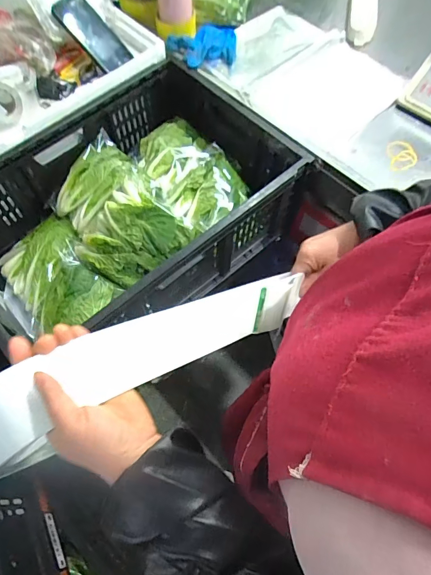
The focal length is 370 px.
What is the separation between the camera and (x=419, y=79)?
741 millimetres

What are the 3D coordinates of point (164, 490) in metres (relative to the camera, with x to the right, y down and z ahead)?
(-0.038, 0.153, 0.265)

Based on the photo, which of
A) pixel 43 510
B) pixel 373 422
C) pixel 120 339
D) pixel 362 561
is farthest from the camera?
pixel 43 510

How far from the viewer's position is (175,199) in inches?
29.99

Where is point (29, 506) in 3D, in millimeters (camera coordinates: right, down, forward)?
(-276, 326, 510)

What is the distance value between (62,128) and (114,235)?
0.778ft

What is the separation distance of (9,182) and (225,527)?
0.701 meters

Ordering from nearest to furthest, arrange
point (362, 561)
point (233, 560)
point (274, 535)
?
point (362, 561) → point (233, 560) → point (274, 535)

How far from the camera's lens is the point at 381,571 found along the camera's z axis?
6.02 inches

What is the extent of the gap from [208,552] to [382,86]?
907 mm

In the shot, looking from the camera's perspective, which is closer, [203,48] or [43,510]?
[43,510]

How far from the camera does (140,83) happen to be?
0.779 metres

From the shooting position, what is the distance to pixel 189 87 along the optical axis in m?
0.793

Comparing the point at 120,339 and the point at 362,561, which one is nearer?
the point at 362,561

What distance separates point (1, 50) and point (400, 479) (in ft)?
2.942

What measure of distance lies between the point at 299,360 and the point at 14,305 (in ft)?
2.205

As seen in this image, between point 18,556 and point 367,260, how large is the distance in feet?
1.777

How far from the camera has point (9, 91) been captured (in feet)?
2.227

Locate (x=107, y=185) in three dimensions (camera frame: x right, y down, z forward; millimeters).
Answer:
(-214, -196, 747)

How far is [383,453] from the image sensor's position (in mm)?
185

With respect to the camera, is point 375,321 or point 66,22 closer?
point 375,321

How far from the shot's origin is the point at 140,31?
2.641ft

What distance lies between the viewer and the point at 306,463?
0.702 ft
